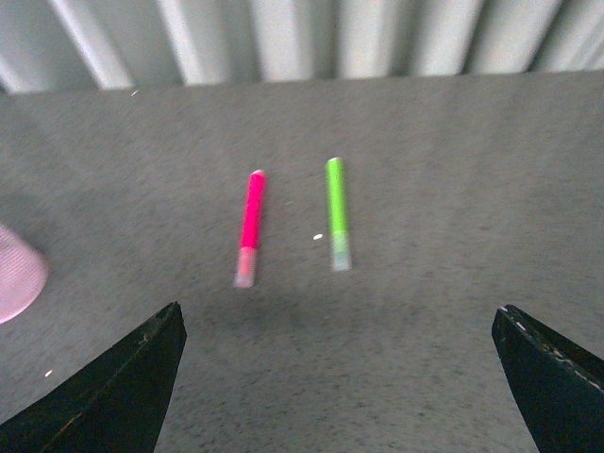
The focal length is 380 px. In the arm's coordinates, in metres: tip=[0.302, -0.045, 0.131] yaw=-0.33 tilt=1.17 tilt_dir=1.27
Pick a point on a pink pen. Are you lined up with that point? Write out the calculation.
Pink pen: pixel (250, 231)
Spot straight below the gripper: (333, 437)
Gap right in the picture: about -0.072 m
Gap up in the picture: about 0.173 m
Picture right, in the arm's axes = (cos(yaw), sin(yaw)) = (cos(-0.33), sin(-0.33)) = (0.946, -0.324)
Picture up, in the arm's axes = (-sin(yaw), cos(yaw)) = (0.324, 0.946)
Move = gap right * picture right + gap up * picture up = -0.072 * (0.946, -0.324) + 0.173 * (0.324, 0.946) = (-0.012, 0.187) m
New position = tip + move = (0.302, -0.045) + (-0.012, 0.187) = (0.290, 0.142) m
Length of the move = sqrt((-0.012)^2 + 0.187^2) = 0.187 m
Lined up (within 0.02 m)? 0.187 >= 0.02, so no
